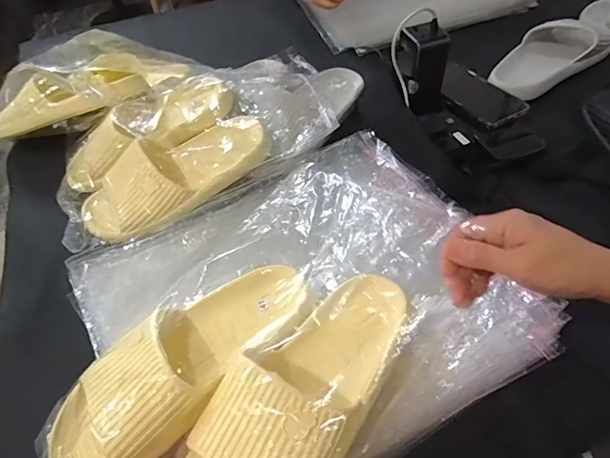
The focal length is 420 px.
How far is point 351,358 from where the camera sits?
0.371m

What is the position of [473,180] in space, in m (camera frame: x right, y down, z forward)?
(0.219, -0.063, 0.545)

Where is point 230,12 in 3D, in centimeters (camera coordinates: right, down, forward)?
(-17.0, -49.4, 95.3)

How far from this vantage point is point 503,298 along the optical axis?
39.4cm

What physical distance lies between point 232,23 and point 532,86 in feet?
2.112

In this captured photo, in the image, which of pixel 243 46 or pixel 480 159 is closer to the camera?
pixel 480 159

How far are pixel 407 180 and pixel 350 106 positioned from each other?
19.8cm

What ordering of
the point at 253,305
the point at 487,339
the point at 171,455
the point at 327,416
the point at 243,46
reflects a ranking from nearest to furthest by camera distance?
the point at 327,416 → the point at 171,455 → the point at 487,339 → the point at 253,305 → the point at 243,46

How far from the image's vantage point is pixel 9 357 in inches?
18.05

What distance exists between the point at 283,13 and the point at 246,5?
11.0cm

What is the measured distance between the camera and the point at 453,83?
0.720 meters

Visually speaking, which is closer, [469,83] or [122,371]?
[122,371]

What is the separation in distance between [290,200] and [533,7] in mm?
737

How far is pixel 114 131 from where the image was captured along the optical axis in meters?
0.542

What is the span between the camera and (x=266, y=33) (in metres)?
0.907

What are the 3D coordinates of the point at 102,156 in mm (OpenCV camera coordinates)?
(-260, -93, 537)

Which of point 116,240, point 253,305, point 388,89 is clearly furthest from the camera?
point 388,89

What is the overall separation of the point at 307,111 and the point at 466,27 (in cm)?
57.2

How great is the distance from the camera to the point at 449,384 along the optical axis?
1.188 ft

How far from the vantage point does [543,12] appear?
82.9cm

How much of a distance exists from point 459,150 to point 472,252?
11.18 inches

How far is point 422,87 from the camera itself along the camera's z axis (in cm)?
58.4

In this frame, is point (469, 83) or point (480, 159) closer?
point (480, 159)
